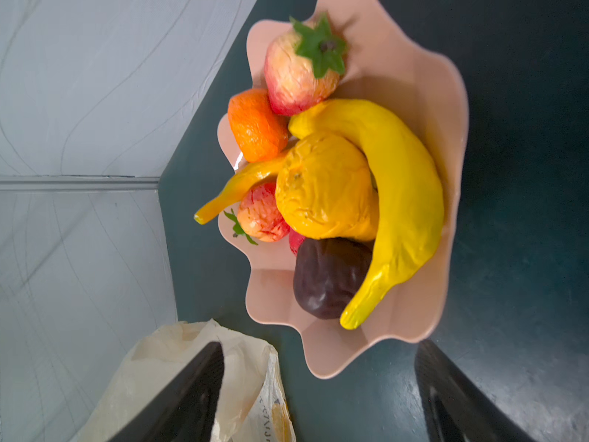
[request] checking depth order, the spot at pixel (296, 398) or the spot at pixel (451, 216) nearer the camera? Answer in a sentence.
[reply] Comparing the spot at pixel (296, 398) with the spot at pixel (451, 216), the nearer to the camera is the spot at pixel (451, 216).
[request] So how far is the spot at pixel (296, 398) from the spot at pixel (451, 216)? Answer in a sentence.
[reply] The spot at pixel (296, 398) and the spot at pixel (451, 216) are 30 cm apart.
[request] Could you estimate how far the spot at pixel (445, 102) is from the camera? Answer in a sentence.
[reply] Along the camera's viewing axis, the spot at pixel (445, 102) is 11 cm out.
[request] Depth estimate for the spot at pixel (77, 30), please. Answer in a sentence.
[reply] The range from the camera to the spot at pixel (77, 30) is 34 cm.
